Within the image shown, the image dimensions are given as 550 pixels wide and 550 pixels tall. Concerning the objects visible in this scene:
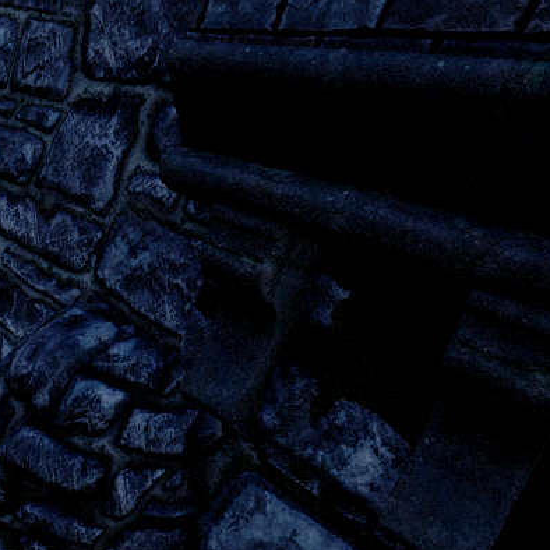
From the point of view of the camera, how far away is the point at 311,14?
1619 millimetres

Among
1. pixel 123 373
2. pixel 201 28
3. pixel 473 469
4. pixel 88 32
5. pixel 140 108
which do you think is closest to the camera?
pixel 473 469

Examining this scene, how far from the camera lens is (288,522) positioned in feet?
5.96

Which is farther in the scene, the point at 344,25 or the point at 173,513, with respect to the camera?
the point at 173,513

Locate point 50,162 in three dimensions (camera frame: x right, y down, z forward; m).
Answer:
(-1.58, -0.77, 3.20)

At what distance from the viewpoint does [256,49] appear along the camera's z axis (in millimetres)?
1608

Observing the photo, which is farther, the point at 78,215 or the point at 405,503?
the point at 78,215

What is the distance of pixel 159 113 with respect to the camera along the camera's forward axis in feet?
8.78

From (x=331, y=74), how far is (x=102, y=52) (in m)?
2.24

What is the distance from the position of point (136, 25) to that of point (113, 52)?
0.73 ft

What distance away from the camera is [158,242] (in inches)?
98.9

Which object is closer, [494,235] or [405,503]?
[494,235]

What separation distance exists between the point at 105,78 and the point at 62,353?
1.86 metres

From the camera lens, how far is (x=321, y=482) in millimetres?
1778

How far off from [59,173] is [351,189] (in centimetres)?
240

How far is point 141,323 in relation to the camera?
2478 millimetres

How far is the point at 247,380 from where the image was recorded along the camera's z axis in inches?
71.8

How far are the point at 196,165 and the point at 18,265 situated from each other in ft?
7.00

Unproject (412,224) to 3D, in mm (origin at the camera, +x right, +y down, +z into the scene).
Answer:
(393, -136, 1341)

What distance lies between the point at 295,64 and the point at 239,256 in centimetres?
65

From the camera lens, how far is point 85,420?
1939mm

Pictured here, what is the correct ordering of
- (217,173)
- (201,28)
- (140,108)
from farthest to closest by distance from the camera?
1. (140,108)
2. (201,28)
3. (217,173)

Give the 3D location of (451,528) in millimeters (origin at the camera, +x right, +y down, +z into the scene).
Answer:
(547, 791, 1322)
